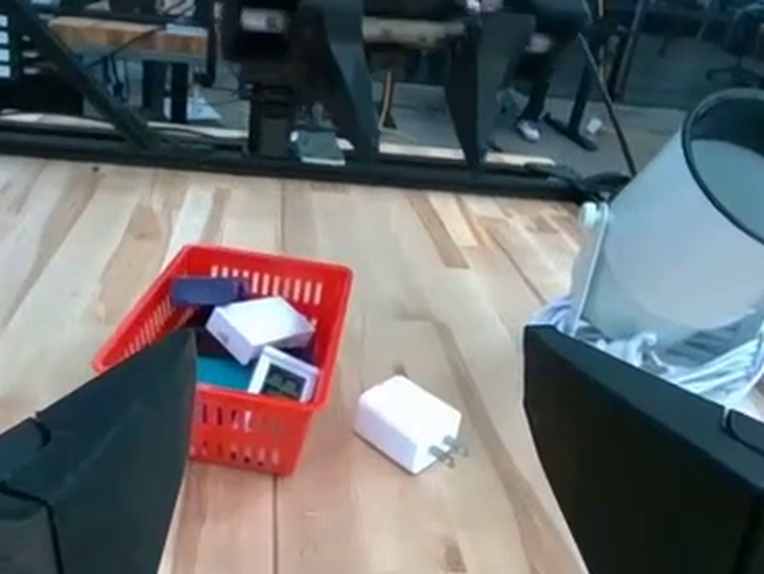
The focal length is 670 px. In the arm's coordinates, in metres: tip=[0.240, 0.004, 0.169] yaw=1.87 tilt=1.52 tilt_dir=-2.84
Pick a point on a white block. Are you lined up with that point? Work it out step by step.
White block: at (263, 327)
Where the gripper would land if lowered straight down: below the picture
Offset right in the picture ≈ -0.030 m
Offset up in the picture ≈ 0.246 m
Picture right, in the arm's axes = (cos(yaw), sin(yaw)) = (cos(1.87), sin(1.87)) = (-0.295, 0.956)
Picture up, in the arm's axes = (-sin(yaw), cos(yaw)) = (-0.956, -0.295)
Move = offset right · picture right + offset up · picture up = -0.030 · (-0.295, 0.956) + 0.246 · (-0.956, -0.295) = (-0.226, -0.101) m
New position = tip + move = (0.240, 0.004) + (-0.226, -0.101) = (0.014, -0.097) m
Length of the move = √((-0.226)² + (-0.101)²) = 0.248 m
Lined up (within 0.02 m)? 0.248 ≥ 0.02, so no
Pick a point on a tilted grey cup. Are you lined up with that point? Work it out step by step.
Tilted grey cup: at (717, 224)
Where the gripper would land if lowered straight down: below the picture
Offset right in the picture ≈ 0.196 m
Offset up in the picture ≈ 0.221 m
Picture right, in the arm's axes = (cos(yaw), sin(yaw)) = (cos(1.87), sin(1.87)) = (-0.295, 0.956)
Picture up, in the arm's axes = (-sin(yaw), cos(yaw)) = (-0.956, -0.295)
Move = offset right · picture right + offset up · picture up = 0.196 · (-0.295, 0.956) + 0.221 · (-0.956, -0.295) = (-0.269, 0.122) m
New position = tip + move = (0.240, 0.004) + (-0.269, 0.122) = (-0.029, 0.126) m
Length of the move = √((-0.269)² + 0.122²) = 0.295 m
Lined up (within 0.02 m)? 0.295 ≥ 0.02, so no
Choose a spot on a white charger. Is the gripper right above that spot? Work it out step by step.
White charger: at (405, 424)
Where the gripper would land if lowered straight down: below the picture
Offset right in the picture ≈ 0.049 m
Offset up in the picture ≈ 0.194 m
Picture right, in the arm's axes = (cos(yaw), sin(yaw)) = (cos(1.87), sin(1.87)) = (-0.295, 0.956)
Picture up, in the arm's axes = (-sin(yaw), cos(yaw)) = (-0.956, -0.295)
Move = offset right · picture right + offset up · picture up = 0.049 · (-0.295, 0.956) + 0.194 · (-0.956, -0.295) = (-0.200, -0.010) m
New position = tip + move = (0.240, 0.004) + (-0.200, -0.010) = (0.040, -0.006) m
Length of the move = √((-0.200)² + (-0.010)²) = 0.200 m
Lined up (within 0.02 m)? 0.200 ≥ 0.02, so no
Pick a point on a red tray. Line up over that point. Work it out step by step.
Red tray: at (238, 364)
Where the gripper would land if lowered straight down: below the picture
Offset right in the picture ≈ -0.043 m
Offset up in the picture ≈ 0.237 m
Picture right, in the arm's axes = (cos(yaw), sin(yaw)) = (cos(1.87), sin(1.87)) = (-0.295, 0.956)
Picture up, in the arm's axes = (-sin(yaw), cos(yaw)) = (-0.956, -0.295)
Move = offset right · picture right + offset up · picture up = -0.043 · (-0.295, 0.956) + 0.237 · (-0.956, -0.295) = (-0.214, -0.111) m
New position = tip + move = (0.240, 0.004) + (-0.214, -0.111) = (0.026, -0.107) m
Length of the move = √((-0.214)² + (-0.111)²) = 0.241 m
Lined up before the move (within 0.02 m)? 0.241 ≥ 0.02, so no
